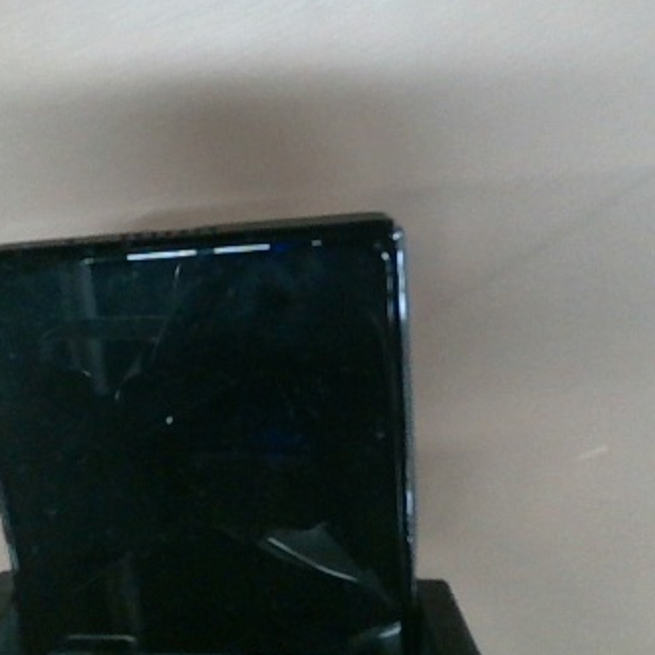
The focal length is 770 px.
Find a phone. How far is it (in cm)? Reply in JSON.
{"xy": [193, 392], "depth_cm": 12.1}
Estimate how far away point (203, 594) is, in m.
0.129
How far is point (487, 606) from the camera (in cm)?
21.9
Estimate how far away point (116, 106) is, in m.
0.177
